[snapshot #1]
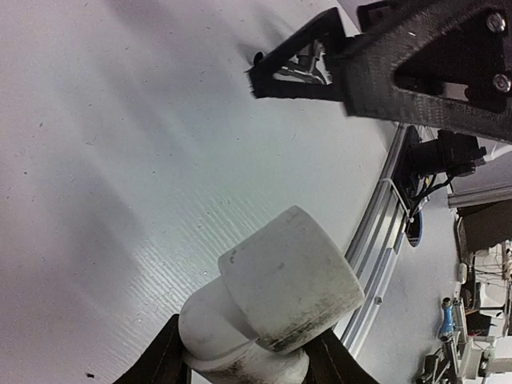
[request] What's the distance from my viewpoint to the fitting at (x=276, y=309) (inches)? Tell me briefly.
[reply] I'd say 2.6 inches.
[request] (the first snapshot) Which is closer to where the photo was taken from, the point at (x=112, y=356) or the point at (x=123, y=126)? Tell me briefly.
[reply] The point at (x=112, y=356) is in front.
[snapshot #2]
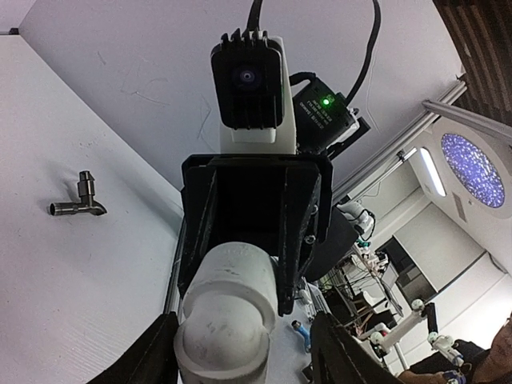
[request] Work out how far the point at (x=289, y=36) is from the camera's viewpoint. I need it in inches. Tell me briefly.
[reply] It's about 24.0 inches away.
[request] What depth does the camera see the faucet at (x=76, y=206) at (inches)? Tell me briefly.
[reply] Approximately 14.7 inches.
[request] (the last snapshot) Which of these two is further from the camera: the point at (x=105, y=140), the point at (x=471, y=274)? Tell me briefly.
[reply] The point at (x=471, y=274) lies farther out.
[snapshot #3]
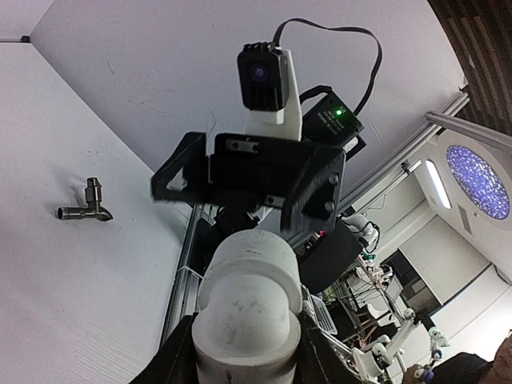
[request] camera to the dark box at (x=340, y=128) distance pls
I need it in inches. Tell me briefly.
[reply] The camera is 10.1 inches from the dark box at (x=340, y=128).
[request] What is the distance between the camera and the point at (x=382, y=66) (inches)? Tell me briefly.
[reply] Roughly 25.9 inches.
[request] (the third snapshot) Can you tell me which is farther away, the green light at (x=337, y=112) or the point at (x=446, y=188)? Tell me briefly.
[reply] The point at (x=446, y=188), I'd say.
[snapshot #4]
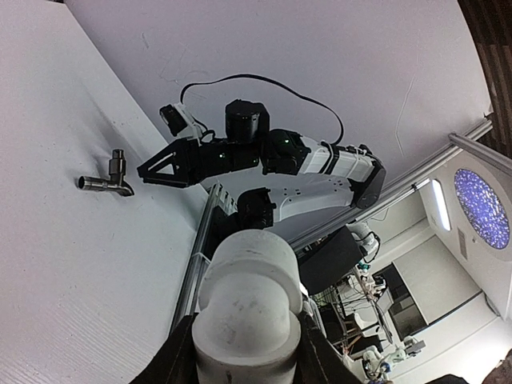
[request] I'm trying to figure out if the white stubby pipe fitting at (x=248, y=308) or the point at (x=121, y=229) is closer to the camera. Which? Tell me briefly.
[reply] The white stubby pipe fitting at (x=248, y=308), it seems.
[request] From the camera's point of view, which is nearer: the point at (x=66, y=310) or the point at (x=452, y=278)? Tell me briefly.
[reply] The point at (x=66, y=310), I think.
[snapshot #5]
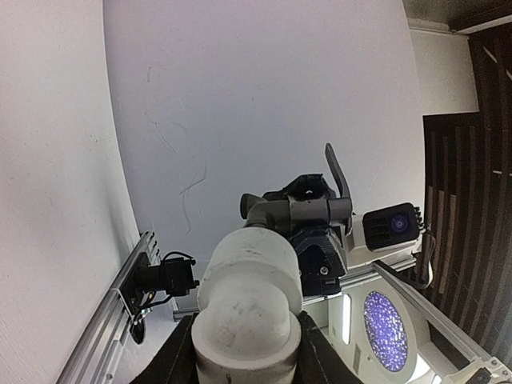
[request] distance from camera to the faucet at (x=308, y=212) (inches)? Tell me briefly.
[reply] I'd say 6.5 inches.
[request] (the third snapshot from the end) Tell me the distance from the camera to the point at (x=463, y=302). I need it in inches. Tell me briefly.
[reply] The point at (x=463, y=302) sits about 132.8 inches away.
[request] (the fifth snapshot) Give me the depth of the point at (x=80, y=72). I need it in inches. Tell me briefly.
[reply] About 18.3 inches.
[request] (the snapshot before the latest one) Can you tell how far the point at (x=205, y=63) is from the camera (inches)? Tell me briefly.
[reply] Estimated at 25.3 inches.
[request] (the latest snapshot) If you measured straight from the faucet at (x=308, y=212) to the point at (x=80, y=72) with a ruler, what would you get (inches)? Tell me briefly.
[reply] About 22.0 inches.
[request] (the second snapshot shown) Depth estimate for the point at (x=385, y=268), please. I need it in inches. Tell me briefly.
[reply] 100.0 inches from the camera.
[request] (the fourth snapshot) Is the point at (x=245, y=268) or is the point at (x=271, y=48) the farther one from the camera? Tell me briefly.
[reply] The point at (x=271, y=48) is further away.
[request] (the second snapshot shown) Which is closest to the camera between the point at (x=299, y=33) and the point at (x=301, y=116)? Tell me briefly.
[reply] The point at (x=301, y=116), it seems.
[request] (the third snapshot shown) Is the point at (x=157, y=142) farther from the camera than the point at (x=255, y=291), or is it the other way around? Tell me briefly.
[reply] The point at (x=157, y=142) lies farther out.
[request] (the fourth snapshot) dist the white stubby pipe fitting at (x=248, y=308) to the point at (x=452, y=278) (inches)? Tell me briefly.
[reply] 217.4 inches
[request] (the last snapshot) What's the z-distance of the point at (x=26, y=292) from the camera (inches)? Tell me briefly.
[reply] It's about 9.5 inches away.
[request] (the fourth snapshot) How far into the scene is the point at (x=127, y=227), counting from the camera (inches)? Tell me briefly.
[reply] Looks like 15.9 inches.
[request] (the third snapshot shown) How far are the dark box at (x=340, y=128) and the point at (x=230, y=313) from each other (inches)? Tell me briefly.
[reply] They're about 9.1 inches apart.
